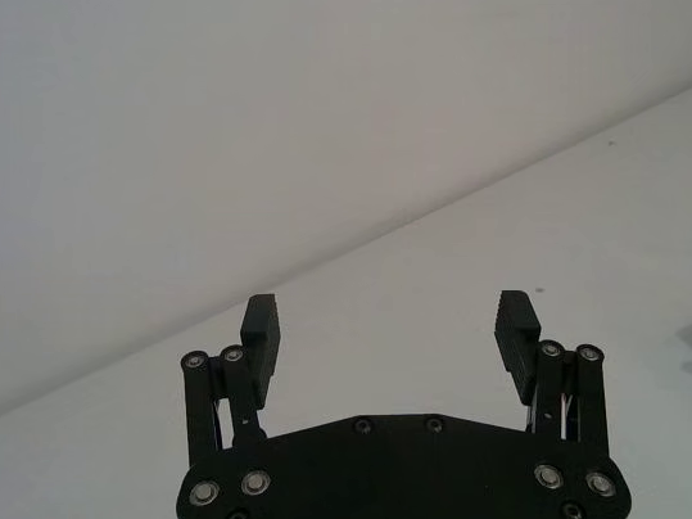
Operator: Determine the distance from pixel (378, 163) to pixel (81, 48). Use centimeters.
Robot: About 23.5 centimeters.
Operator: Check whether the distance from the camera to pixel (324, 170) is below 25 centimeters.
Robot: No.
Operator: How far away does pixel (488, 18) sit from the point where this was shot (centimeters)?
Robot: Depth: 42.0 centimeters.
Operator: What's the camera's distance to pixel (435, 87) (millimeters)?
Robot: 431 millimeters from the camera.
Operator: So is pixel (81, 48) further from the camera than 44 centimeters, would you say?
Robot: No.
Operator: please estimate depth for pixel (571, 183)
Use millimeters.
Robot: About 484 millimeters from the camera.
